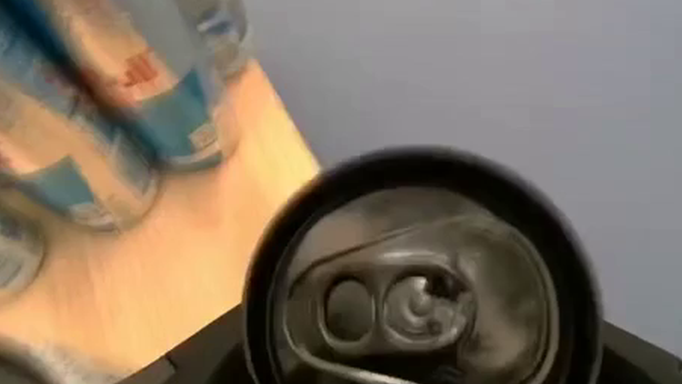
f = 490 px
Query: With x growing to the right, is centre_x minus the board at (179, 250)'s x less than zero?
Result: No
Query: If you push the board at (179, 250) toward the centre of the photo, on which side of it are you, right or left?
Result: Left
